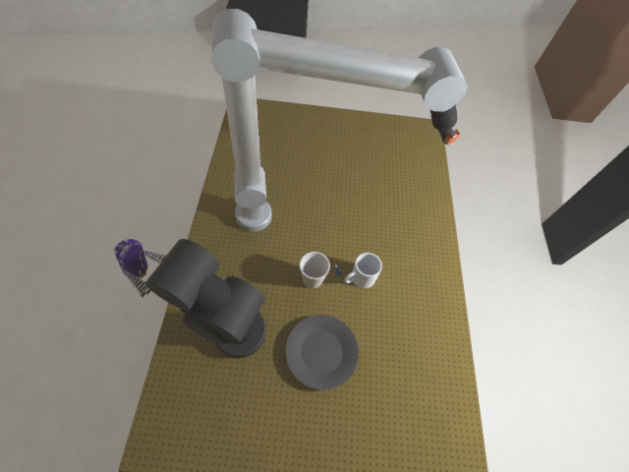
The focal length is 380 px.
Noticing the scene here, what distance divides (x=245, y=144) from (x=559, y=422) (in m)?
1.949

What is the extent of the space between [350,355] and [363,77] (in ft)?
2.310

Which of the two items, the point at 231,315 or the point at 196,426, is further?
the point at 196,426

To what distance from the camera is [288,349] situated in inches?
40.17

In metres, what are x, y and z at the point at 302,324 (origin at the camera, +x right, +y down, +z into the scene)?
(-0.035, 0.249, 1.059)

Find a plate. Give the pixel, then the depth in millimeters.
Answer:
(321, 352), 1038 millimeters

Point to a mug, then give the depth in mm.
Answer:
(367, 267), 1182 mm

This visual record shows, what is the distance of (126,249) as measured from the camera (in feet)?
2.948

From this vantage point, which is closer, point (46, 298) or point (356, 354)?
point (356, 354)

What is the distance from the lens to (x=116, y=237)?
2.114m

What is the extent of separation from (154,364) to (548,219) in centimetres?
232.7

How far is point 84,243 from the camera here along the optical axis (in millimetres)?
2080

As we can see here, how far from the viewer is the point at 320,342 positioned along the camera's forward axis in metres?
1.051

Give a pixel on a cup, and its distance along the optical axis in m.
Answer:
(314,268), 1.155 m

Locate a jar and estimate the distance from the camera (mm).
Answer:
[132,258], 892 mm

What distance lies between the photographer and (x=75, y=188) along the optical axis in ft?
7.417

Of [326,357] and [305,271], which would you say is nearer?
[326,357]

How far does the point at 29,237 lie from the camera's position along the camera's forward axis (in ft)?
6.805

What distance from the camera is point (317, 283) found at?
1097 millimetres

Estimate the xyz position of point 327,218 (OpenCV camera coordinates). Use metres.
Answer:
(0.045, -0.058, 1.270)

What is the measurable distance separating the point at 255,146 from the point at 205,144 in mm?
1729
